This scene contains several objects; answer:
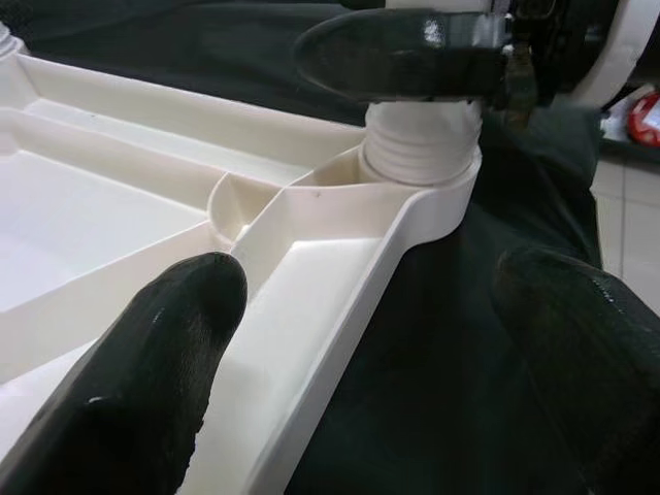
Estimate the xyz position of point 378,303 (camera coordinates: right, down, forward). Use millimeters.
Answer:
(19, 23, 176)

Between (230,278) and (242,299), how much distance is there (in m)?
0.01

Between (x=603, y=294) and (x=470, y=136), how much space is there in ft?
0.36

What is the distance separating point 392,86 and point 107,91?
195mm

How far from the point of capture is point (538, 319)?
8.0cm

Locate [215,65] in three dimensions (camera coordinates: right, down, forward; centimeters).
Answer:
(-8.3, -13.0, 29.6)

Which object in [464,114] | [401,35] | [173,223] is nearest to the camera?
[401,35]

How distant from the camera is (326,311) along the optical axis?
0.530 feet

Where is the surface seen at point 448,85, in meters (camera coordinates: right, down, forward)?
(0.035, -0.049, 0.125)

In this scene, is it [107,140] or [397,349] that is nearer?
[397,349]

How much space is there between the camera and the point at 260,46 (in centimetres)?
31.1

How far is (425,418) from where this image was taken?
14.5 centimetres

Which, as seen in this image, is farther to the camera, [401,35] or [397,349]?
[397,349]

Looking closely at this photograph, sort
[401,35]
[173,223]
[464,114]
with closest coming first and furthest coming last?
[401,35] → [464,114] → [173,223]

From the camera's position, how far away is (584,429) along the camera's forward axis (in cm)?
6.8

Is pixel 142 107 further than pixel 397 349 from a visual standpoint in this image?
Yes

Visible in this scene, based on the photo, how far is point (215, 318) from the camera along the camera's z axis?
0.272 ft

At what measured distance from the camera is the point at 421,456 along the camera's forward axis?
13.6 cm

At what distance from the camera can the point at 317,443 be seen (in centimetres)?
13.8

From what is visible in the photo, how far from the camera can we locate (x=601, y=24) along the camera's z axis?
115 millimetres

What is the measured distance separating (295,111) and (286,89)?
2.8 cm

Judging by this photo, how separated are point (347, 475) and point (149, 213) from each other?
0.15 metres

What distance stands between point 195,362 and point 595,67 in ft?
0.44
